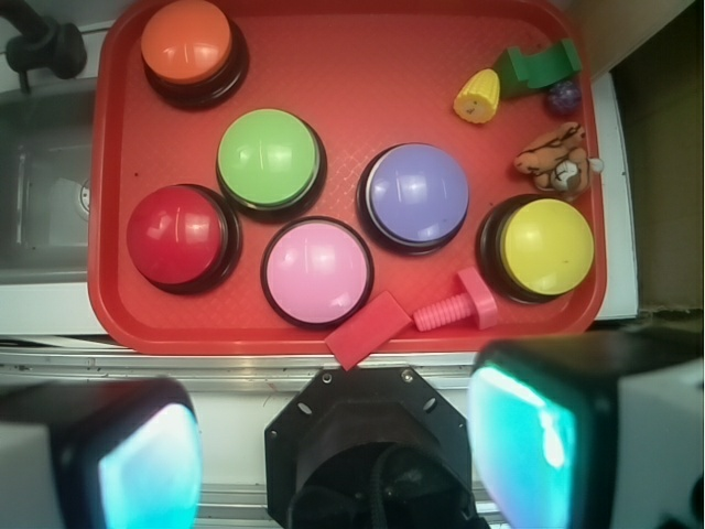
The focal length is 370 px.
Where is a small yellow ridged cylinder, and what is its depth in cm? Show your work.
Pixel: (476, 96)
Opposite edges: (463, 120), (497, 77)
Size in the image = √((497 - 463)² + (120 - 77)²) = 55 px
Actual size ≈ 4.1 cm
Distance from the camera = focal length · actual size / size in the image = 370 · 4.1 / 55 = 27.6 cm
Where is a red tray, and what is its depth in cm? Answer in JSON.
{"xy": [364, 77], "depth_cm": 29.5}
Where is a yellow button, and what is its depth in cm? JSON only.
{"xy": [545, 246], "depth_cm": 25.3}
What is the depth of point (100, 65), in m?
0.279
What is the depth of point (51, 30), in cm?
25.5
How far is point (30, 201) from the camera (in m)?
0.285
